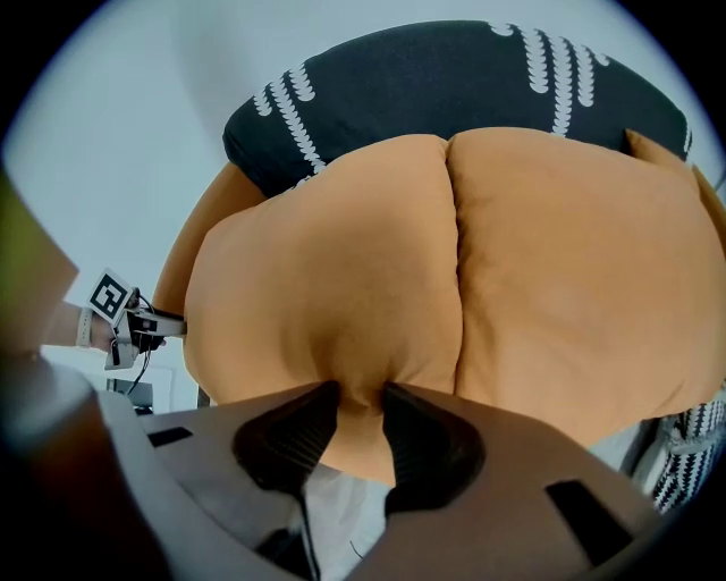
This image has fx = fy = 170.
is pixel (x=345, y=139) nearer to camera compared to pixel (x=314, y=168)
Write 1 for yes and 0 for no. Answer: 1
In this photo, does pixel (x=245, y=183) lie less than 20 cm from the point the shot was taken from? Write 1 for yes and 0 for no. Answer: 0
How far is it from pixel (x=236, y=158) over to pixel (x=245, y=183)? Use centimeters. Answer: 9.2 cm
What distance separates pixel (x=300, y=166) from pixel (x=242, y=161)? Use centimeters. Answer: 20.0 cm
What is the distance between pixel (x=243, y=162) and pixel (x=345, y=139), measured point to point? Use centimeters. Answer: 34.2 cm
